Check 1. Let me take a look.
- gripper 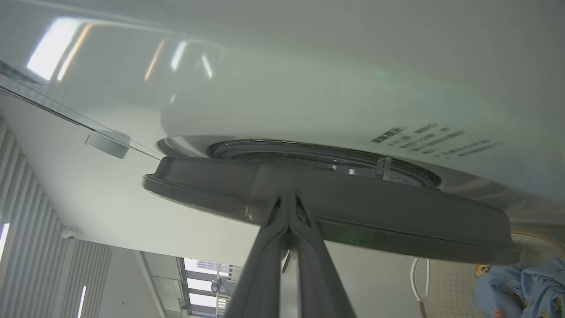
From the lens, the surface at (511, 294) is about 36.1 centimetres away.
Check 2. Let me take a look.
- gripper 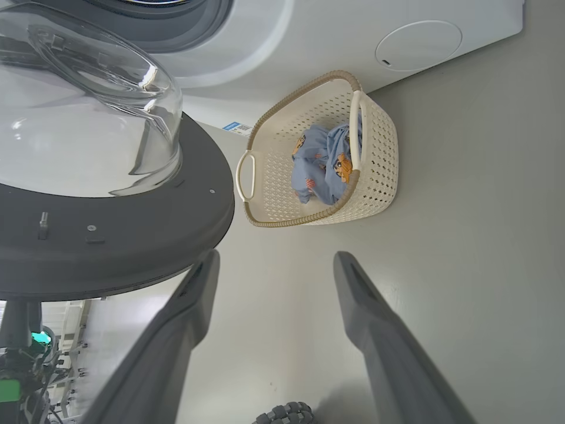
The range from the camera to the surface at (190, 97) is 56.9 centimetres.
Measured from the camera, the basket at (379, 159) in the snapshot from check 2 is 42.2 centimetres away.
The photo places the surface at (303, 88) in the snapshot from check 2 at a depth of 48.6 centimetres.
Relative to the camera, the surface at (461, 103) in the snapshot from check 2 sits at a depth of 42.1 centimetres.
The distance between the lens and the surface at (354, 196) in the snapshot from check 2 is 39.3 centimetres.
